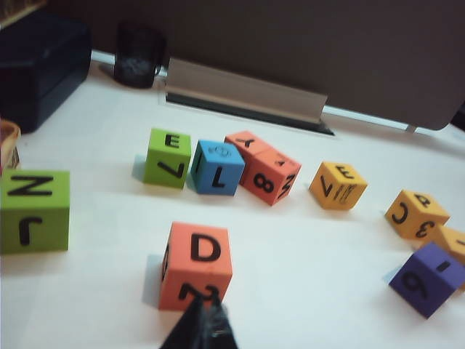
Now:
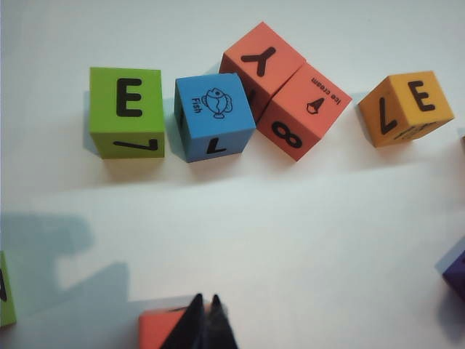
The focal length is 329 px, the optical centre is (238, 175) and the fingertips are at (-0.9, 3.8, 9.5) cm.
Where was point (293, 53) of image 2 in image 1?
[265, 143]
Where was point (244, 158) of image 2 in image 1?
[235, 200]
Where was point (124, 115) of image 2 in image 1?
[169, 146]
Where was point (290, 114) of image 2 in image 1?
[265, 164]
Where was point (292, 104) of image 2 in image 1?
[266, 160]
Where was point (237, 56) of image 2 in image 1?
[233, 138]
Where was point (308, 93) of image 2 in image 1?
[275, 158]
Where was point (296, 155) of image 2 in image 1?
[270, 200]
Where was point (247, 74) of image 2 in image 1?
[239, 146]
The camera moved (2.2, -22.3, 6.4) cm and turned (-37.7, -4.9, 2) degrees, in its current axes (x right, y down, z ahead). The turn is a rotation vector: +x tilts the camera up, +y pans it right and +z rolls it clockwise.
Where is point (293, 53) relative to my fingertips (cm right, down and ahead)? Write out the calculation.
Match in image 1: (265, 143)
Lens distortion: small
Corrected for the turn = (265, 143) rotated by (37.7, 4.9, -2) degrees = (304, -140)
Parallax in y = -140 − 53 = -193 px
Pixels from centre = -140 − 175 = -315 px
Depth = (focal length × move down − pixels from centre × move ahead) ÷ parallax = (329 × (-22.3) − (-315) × 6.4) ÷ (-193) = (-7336.7 − (-2016)) ÷ (-193) = -5320.7 ÷ (-193) = 27.6 cm
Right of the camera = (x − centre x) × depth ÷ focal length = (293 − 238) × 27.6 ÷ 329 = 4.6 cm
Down from the camera = (y − centre y) × depth ÷ focal length = (53 − 175) × 27.6 ÷ 329 = -10.2 cm
Offset = (right, down, depth) − fingertips = (4.6, -10.2, 27.6) − (-0.9, 3.8, 9.5) = (5.5, -14.0, 18.1) cm
Between the fingers? no
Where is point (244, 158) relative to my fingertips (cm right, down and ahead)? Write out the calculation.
Match in image 1: (235, 200)
Lens distortion: small
Corrected for the turn = (235, 200) rotated by (37.7, 4.9, -2) degrees = (263, -42)
Parallax in y = -42 − 158 = -200 px
Pixels from centre = -42 − 175 = -217 px
Depth = (focal length × move down − pixels from centre × move ahead) ÷ parallax = (329 × (-22.3) − (-217) × 6.4) ÷ (-200) = (-7336.7 − (-1388.8)) ÷ (-200) = -5947.9 ÷ (-200) = 29.7 cm
Right of the camera = (x − centre x) × depth ÷ focal length = (244 − 238) × 29.7 ÷ 329 = 0.5 cm
Down from the camera = (y − centre y) × depth ÷ focal length = (158 − 175) × 29.7 ÷ 329 = -1.5 cm
Offset = (right, down, depth) − fingertips = (0.5, -1.5, 29.7) − (-0.9, 3.8, 9.5) = (1.4, -5.3, 20.2) cm
Between the fingers? no
